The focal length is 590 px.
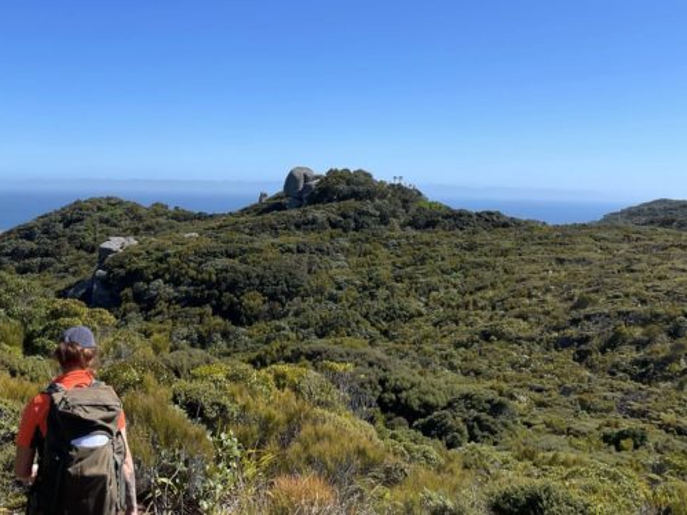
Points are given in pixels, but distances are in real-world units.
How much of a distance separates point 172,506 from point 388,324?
24399 millimetres

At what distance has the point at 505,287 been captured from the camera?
101 feet

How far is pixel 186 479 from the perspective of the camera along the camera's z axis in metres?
4.12

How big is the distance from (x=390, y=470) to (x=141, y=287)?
27156 millimetres

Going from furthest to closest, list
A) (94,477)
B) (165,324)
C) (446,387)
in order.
(165,324) → (446,387) → (94,477)

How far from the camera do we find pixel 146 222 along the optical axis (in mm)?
50068

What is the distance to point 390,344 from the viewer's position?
25.0 metres

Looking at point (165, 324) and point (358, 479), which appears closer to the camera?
point (358, 479)

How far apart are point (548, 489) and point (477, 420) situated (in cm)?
980

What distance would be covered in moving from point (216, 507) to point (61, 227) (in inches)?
1925

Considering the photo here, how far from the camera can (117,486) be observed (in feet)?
8.67

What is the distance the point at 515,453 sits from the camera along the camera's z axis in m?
12.1

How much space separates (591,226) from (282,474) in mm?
46320

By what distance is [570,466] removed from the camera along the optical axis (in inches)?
429

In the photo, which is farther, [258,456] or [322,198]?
[322,198]

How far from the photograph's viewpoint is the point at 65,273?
127ft

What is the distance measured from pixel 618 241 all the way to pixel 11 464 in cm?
4087

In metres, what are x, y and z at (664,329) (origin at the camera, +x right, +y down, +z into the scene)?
(11.39, 2.59, 22.40)

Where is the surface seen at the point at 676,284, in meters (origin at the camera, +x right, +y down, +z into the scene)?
(14.22, 1.16, 26.98)

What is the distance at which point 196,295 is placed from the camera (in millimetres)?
29800

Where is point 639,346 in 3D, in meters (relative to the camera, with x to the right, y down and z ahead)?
(10.29, 3.12, 21.85)

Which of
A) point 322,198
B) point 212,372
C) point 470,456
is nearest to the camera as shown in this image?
point 212,372

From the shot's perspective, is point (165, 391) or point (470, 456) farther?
point (470, 456)
